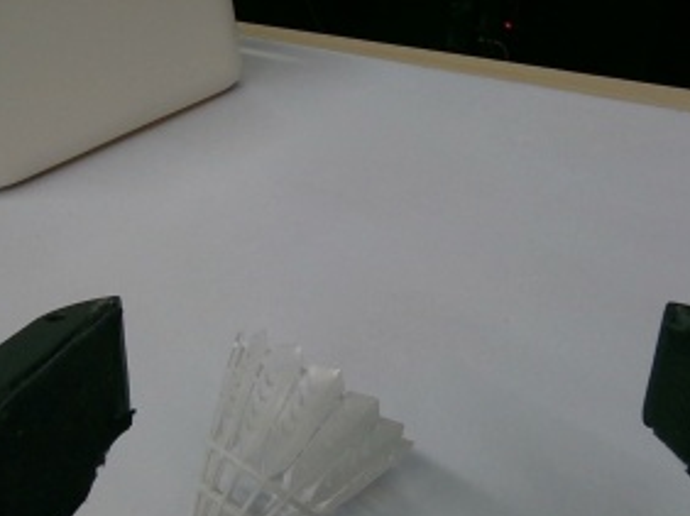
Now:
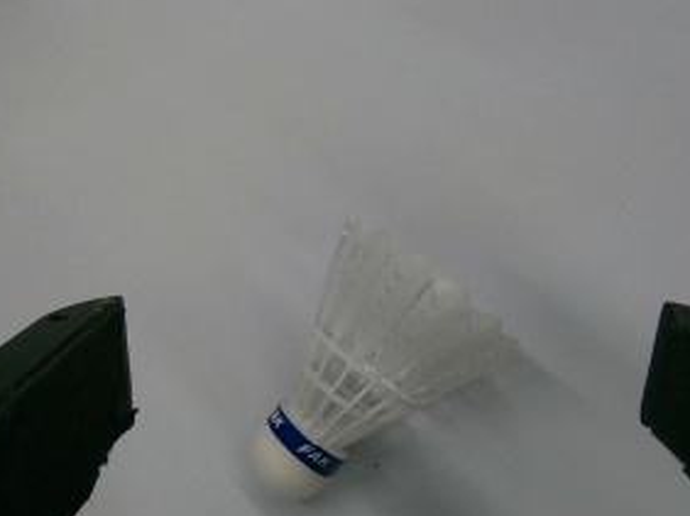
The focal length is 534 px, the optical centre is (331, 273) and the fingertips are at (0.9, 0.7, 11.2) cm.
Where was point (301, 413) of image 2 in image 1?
out of view
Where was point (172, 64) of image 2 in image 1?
[100, 246]
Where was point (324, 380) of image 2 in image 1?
[230, 502]
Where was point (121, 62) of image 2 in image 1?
[52, 247]
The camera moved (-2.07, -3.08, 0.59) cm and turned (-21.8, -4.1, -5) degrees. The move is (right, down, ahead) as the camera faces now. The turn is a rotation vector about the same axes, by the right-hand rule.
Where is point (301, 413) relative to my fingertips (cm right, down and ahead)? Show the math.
In image 1: out of view, so can't triangulate
Depth ≈ 14.9 cm
Right of the camera = (x - centre x) × depth / focal length = (301 - 331) × 14.9 / 534 = -0.8 cm
Down from the camera = (y - centre y) × depth / focal length = (413 - 273) × 14.9 / 534 = 3.9 cm
Offset = (right, down, depth) - fingertips = (-0.8, 3.9, 14.9) - (0.9, 0.7, 11.2) = (-1.7, 3.2, 3.7) cm
Would closing now pinch that exact spot? no
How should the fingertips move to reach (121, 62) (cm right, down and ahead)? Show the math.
In image 1: (52, 247)
Lens distortion: small
Corrected for the turn = (52, 247) rotated by (21.8, 4.1, 5) degrees = (86, 8)
Shift in y = 8 - 62 = -54 px
Pixels from centre = 8 - 273 = -265 px
Depth = (focal length × move down - pixels from centre × move ahead) / shift = (534 × (-3.08) - (-265) × 0.59) / (-54) = (-1644.72 - (-156.35)) / (-54) = -1488.37 / (-54) = 27.6 cm
Right of the camera = (x - centre x) × depth / focal length = (121 - 331) × 27.6 / 534 = -10.9 cm
Down from the camera = (y - centre y) × depth / focal length = (62 - 273) × 27.6 / 534 = -10.9 cm
Offset = (right, down, depth) - fingertips = (-10.9, -10.9, 27.6) - (0.9, 0.7, 11.2) = (-11.8, -11.6, 16.4) cm
Would closing now pinch that exact spot? no
